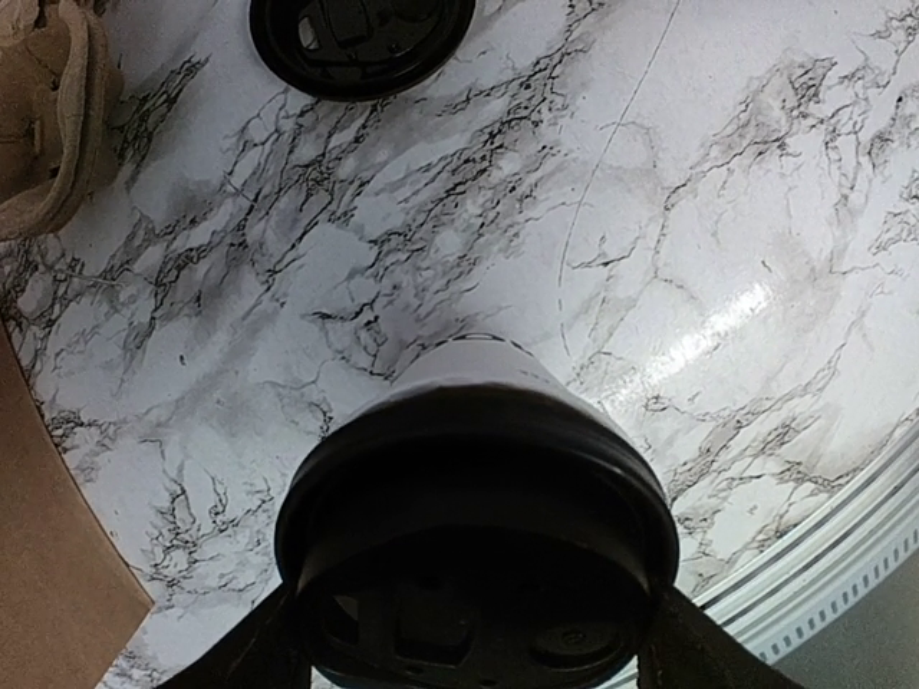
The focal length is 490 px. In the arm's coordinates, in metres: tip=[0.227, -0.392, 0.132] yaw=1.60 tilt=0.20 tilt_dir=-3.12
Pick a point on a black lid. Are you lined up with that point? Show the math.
Black lid: at (333, 49)
Where the gripper would land: (473, 606)
Error right in the image: about -0.055 m
Error up in the image: about 0.158 m
Image right, in the arm's axes = (cos(yaw), sin(yaw)) = (cos(1.60), sin(1.60)) = (-0.029, 1.000)
Image up, in the arm's axes = (-sin(yaw), cos(yaw)) = (-1.000, -0.029)
Move = error right * image right + error up * image up = -0.055 * (-0.029, 1.000) + 0.158 * (-1.000, -0.029) = (-0.156, -0.060) m
Target = tip + move = (0.227, -0.392) + (-0.156, -0.060) = (0.071, -0.452) m
Length of the move = sqrt((-0.156)^2 + (-0.060)^2) = 0.167 m
Lined up (within 0.02 m)? 0.167 >= 0.02, so no
